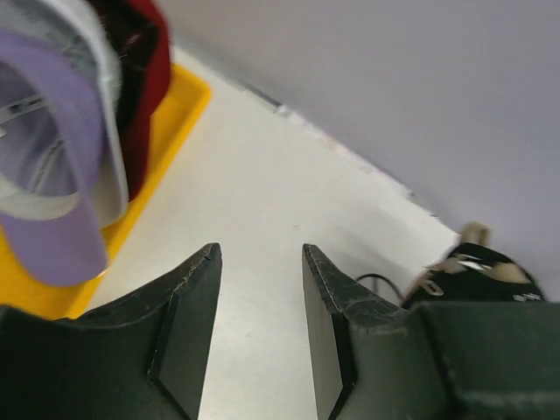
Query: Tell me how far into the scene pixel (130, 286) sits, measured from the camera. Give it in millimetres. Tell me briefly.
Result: Relative to the camera, pixel (130, 286) sits at a depth of 425 millimetres.
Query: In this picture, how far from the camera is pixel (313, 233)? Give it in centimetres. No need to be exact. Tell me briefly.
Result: From the lens, pixel (313, 233) is about 57 centimetres away.
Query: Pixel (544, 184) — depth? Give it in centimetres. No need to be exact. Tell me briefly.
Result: In camera coordinates, pixel (544, 184) has a depth of 56 centimetres.
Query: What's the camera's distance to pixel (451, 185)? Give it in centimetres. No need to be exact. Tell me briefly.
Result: Relative to the camera, pixel (451, 185) sits at a depth of 65 centimetres.
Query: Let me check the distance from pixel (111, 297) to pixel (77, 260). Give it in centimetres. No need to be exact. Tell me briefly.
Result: A string stretched from pixel (111, 297) to pixel (77, 260) would measure 9 centimetres.
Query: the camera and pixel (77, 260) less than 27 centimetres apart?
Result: No.
